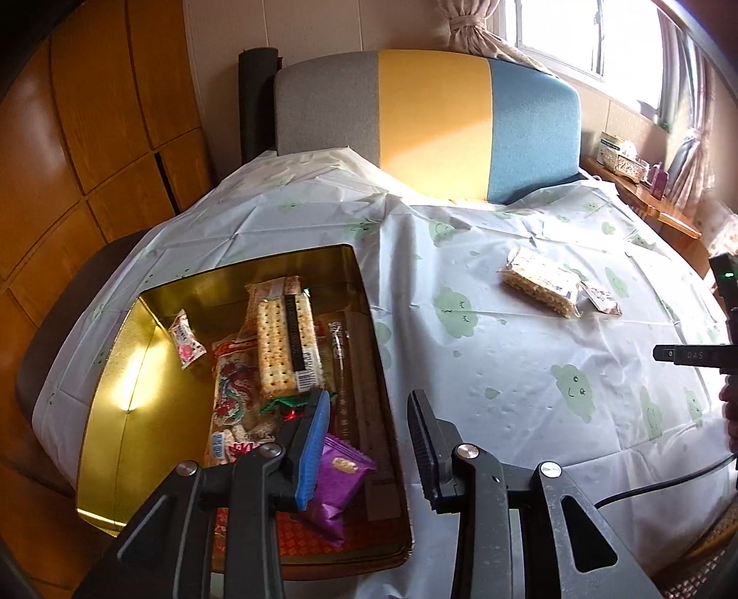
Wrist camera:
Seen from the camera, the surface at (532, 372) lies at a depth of 23.1 centimeters.
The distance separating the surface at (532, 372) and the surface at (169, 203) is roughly 131.4 centimeters.
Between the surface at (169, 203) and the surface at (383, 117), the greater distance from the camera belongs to the surface at (169, 203).
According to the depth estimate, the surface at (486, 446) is 18.8 centimeters from the camera.
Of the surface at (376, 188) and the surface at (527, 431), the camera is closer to the surface at (527, 431).
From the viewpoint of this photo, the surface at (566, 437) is 18.4 centimeters away.
